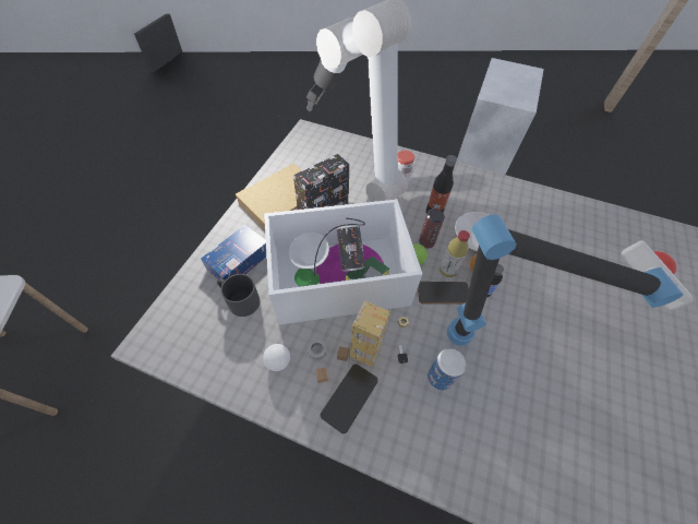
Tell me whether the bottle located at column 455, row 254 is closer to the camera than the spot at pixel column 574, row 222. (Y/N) Y
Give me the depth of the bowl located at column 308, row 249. 1.057 meters
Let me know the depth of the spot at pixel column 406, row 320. 1.007 meters
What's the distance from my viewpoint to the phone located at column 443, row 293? 1.064 meters
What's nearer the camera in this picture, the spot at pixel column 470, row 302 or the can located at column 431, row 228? the spot at pixel column 470, row 302
